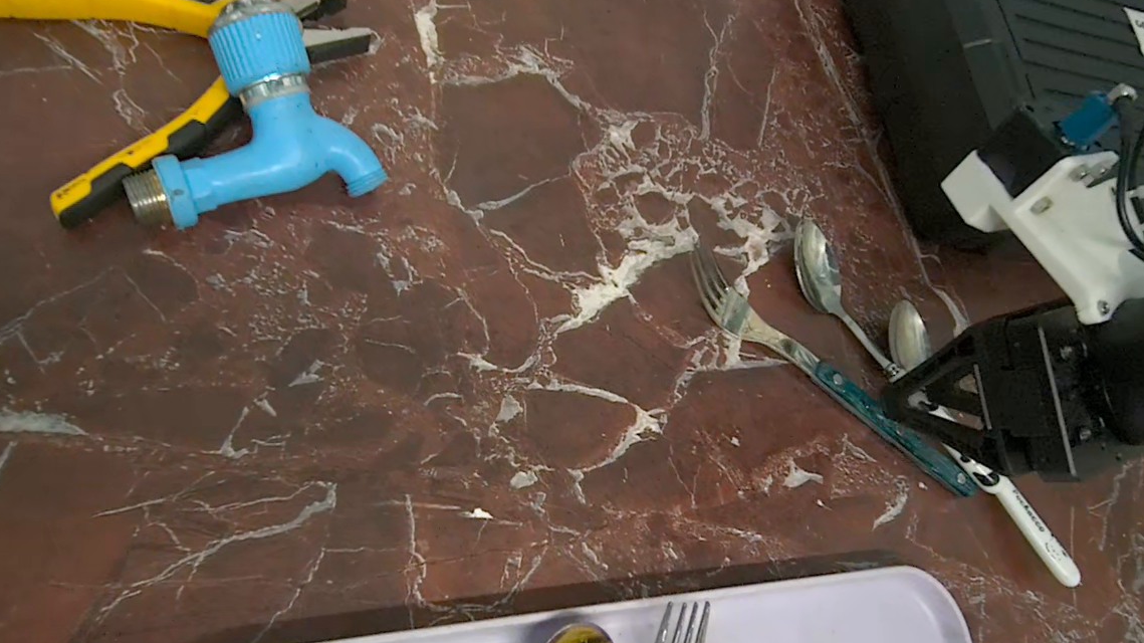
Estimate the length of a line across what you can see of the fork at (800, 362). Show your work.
Real size ≈ 18.3 cm
Opposite edges: (693, 269), (937, 482)
Size in pixels = √((937 - 693)² + (482 - 269)²) = 324 px
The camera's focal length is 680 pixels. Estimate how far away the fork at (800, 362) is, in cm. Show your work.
Depth = focal length · real size / size in pixels = 680 · 18.3 / 324 = 38.4 cm
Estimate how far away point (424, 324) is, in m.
0.32
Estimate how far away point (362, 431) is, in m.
0.30
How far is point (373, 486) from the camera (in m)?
0.29
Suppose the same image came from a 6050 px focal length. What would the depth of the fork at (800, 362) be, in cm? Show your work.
Depth = focal length · real size / size in pixels = 6050 · 18.3 / 324 = 341.7 cm
